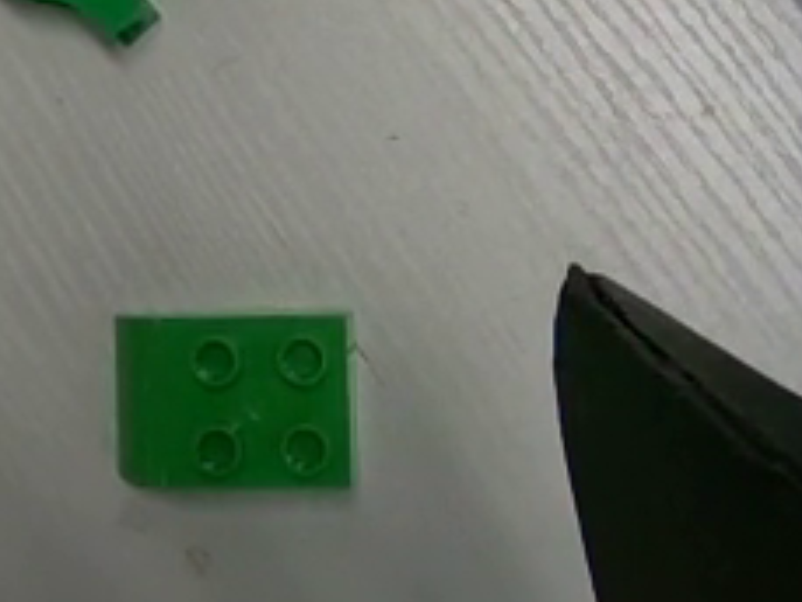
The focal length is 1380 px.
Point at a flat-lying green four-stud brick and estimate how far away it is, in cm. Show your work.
Location: (236, 404)
Opposite edges: (236, 316), (236, 488)
Size in pixels = 488 - 316 = 172 px
Physical size ~ 3.1 cm
Depth = focal length * physical size / size in pixels = 1380 * 3.1 / 172 = 24.9 cm
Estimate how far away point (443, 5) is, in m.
0.270
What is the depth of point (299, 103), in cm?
27.3
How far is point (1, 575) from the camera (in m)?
0.277
